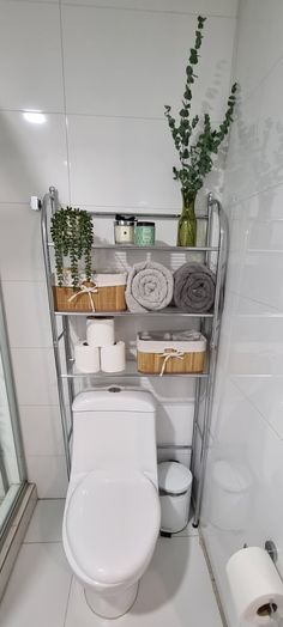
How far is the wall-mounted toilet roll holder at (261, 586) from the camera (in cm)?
65.1
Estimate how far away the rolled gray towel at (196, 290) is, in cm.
104.1
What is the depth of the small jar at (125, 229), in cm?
104.1
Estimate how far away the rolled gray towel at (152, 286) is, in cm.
104.4
